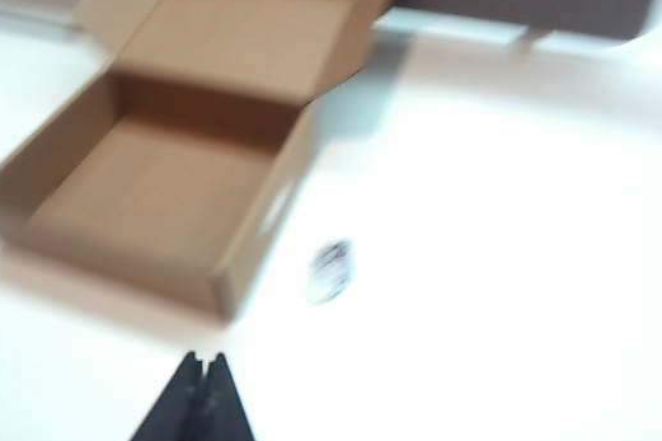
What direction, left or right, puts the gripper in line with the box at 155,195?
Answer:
To reach the box at 155,195, the hand has to go left.
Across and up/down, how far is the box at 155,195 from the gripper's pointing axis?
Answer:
The sideways and vertical offset from the gripper's axis to the box at 155,195 is 8.8 centimeters to the left and 20.3 centimeters down.
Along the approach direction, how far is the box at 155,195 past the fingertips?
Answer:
The gripper's remaining advance to be level with the box at 155,195 is 33.3 centimeters.
